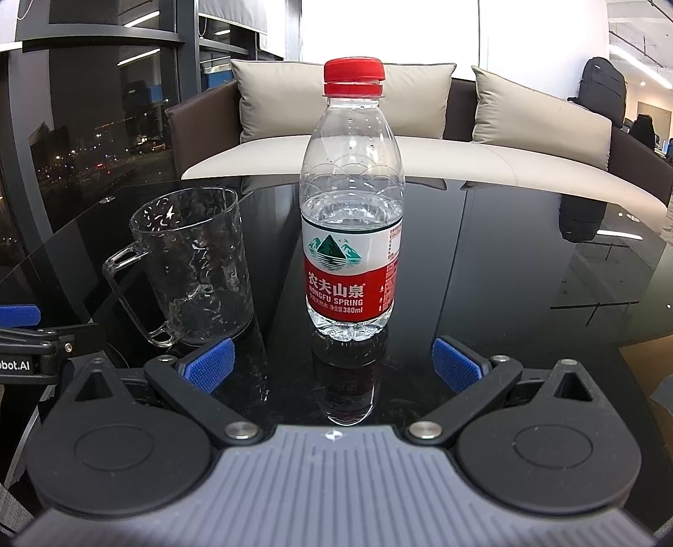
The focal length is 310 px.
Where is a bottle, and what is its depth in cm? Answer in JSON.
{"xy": [351, 189], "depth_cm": 15.9}
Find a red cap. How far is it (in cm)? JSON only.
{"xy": [349, 76], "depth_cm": 13.6}
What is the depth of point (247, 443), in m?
0.054
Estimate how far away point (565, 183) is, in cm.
76.6
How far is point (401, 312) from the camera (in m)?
0.243
